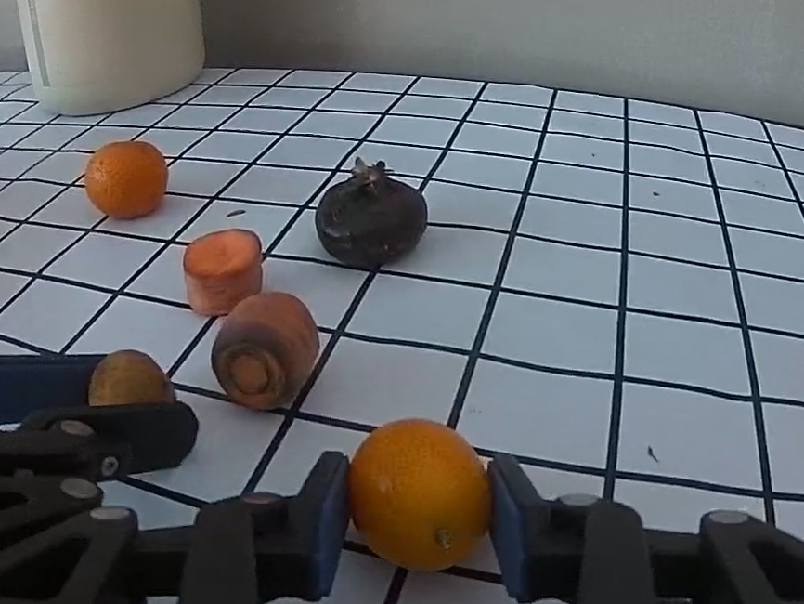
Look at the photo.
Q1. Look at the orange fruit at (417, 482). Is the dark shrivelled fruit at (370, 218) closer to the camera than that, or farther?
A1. farther

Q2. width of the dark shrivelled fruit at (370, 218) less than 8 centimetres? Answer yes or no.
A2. yes

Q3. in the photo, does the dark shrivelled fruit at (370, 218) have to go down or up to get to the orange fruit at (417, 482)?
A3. down

